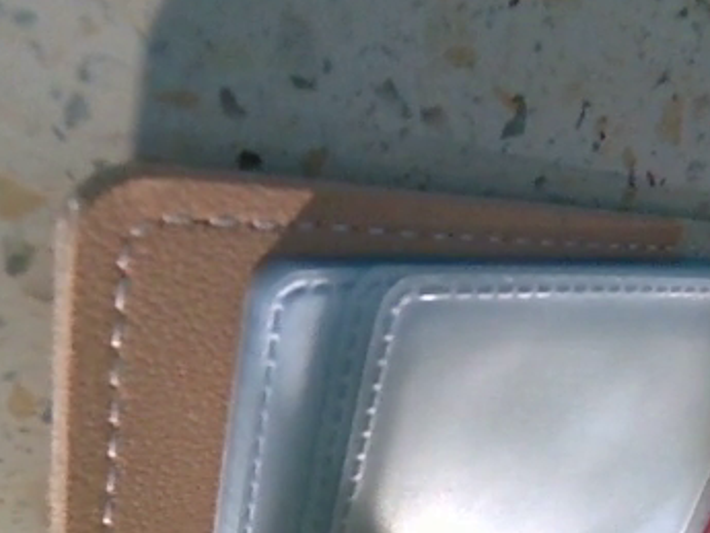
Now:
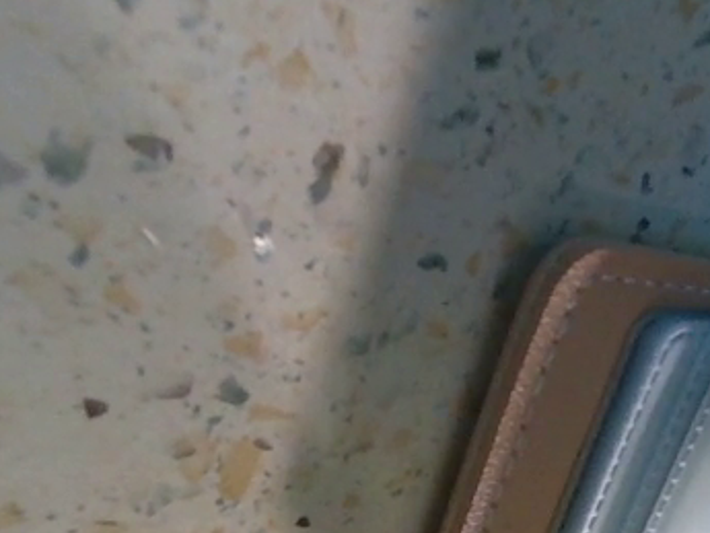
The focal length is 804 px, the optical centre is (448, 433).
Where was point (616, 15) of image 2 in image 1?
out of view
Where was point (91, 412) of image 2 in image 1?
out of view
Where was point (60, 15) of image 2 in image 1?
out of view
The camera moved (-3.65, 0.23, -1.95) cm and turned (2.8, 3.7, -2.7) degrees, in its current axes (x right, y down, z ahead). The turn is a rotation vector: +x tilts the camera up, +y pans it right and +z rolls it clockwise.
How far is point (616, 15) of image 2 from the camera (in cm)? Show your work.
Match in image 1: out of view, so can't triangulate
Depth ≈ 6.4 cm
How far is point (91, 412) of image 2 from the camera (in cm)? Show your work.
Match in image 1: out of view, so can't triangulate
Depth ≈ 5.6 cm
